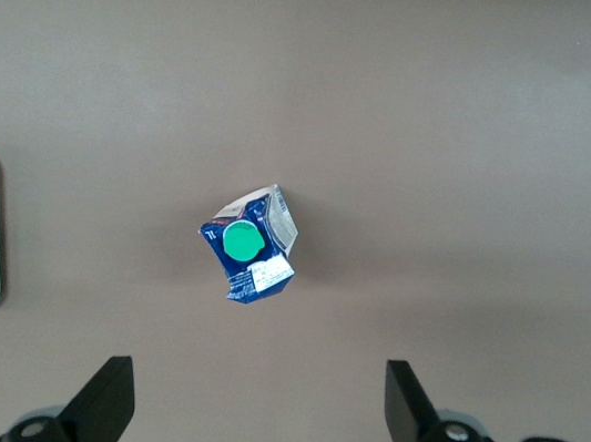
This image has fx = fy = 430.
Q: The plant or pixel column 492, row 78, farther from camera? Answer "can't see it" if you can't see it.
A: can't see it
Q: Give the pixel coordinates of the milk. Answer "can't see it" if you can't see it.
A: column 252, row 245
